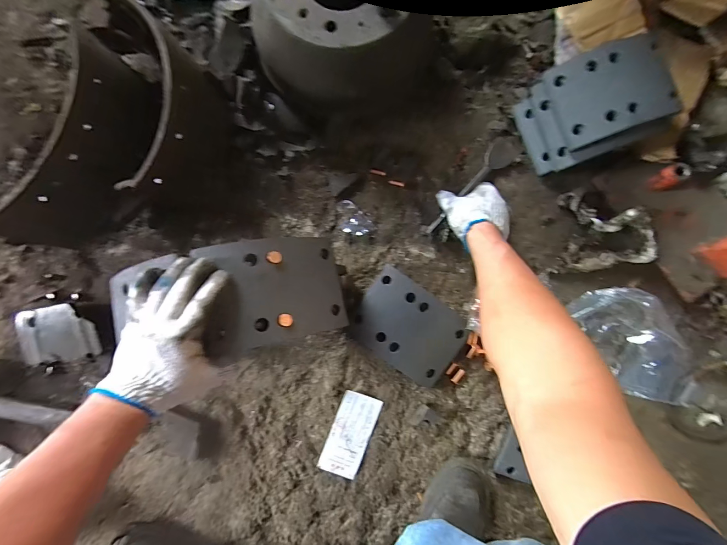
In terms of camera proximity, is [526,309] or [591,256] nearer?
[526,309]

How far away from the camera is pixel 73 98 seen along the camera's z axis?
0.413 meters

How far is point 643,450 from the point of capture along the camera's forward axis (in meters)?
0.221

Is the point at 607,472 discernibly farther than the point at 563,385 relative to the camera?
No

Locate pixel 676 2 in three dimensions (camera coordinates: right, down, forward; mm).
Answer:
(582, -503, 589)

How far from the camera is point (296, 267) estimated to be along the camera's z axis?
1.355 ft

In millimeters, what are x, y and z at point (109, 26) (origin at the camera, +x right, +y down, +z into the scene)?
(-402, -389, 500)

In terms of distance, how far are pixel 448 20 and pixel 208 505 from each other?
95.5 centimetres

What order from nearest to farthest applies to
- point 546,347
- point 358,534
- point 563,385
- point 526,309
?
point 563,385 → point 546,347 → point 526,309 → point 358,534

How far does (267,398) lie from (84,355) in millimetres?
307

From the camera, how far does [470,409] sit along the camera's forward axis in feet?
1.785

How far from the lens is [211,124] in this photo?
1.760ft

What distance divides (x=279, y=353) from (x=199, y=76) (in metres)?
0.475

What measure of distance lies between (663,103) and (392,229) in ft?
1.514

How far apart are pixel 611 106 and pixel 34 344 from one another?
3.280ft

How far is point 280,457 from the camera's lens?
53.3 centimetres

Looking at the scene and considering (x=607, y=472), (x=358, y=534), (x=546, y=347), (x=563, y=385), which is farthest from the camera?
(x=358, y=534)

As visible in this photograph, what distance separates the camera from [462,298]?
1.797 feet

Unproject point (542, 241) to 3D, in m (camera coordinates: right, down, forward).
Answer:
(0.323, -0.056, 0.570)

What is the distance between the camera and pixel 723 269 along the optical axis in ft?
1.850

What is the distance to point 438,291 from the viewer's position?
0.553 m

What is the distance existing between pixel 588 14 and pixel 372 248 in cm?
57.5

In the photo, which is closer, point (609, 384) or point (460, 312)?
point (609, 384)
